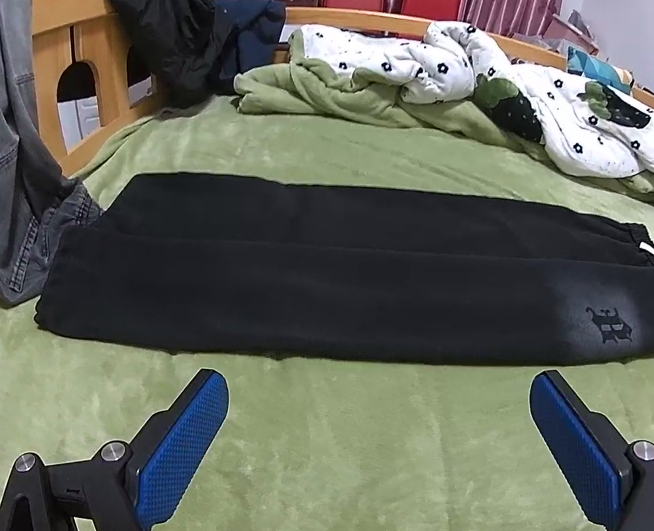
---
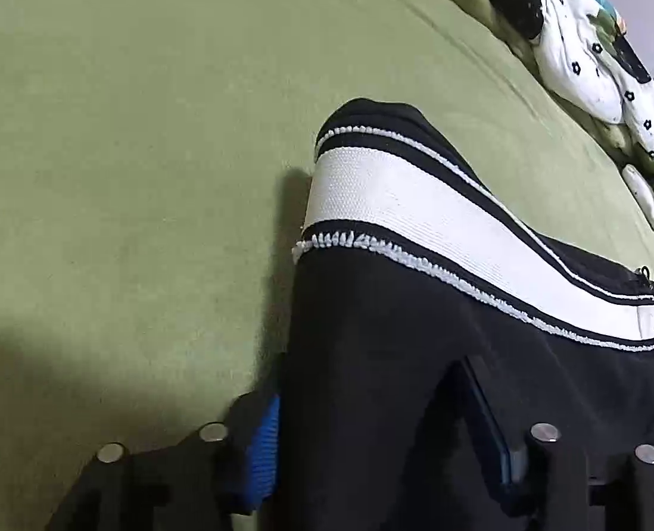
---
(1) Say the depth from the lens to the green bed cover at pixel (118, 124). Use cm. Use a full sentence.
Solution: The z-distance from the camera to the green bed cover at pixel (118, 124) is 12.0cm.
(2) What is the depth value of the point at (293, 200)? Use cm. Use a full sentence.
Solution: The point at (293, 200) appears at a camera distance of 14.4cm.
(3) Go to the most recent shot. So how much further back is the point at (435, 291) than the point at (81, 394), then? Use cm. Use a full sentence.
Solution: Along the optical axis, the point at (435, 291) lies beyond the point at (81, 394) by 3.4cm.
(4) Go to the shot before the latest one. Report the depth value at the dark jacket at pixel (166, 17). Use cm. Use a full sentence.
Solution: The camera sees the dark jacket at pixel (166, 17) at a depth of 63.3cm.
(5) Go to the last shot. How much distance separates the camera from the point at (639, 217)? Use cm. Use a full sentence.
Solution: The z-distance from the camera to the point at (639, 217) is 54.5cm.
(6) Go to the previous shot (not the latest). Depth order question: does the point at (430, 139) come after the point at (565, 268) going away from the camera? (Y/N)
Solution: Y
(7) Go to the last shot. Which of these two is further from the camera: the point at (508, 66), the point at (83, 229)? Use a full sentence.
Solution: Measured from the camera, the farther of the point at (508, 66) and the point at (83, 229) is the point at (508, 66).
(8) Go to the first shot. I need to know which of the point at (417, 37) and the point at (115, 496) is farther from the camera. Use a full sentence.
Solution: As for the point at (417, 37) and the point at (115, 496), the farther away is the point at (417, 37).
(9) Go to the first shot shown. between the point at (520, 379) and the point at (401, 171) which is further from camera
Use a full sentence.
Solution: Of the point at (520, 379) and the point at (401, 171), the one with the larger depth is the point at (401, 171).
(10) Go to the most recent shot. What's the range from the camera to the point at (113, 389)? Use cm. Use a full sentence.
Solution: The scene depth at the point at (113, 389) is 8.5cm.
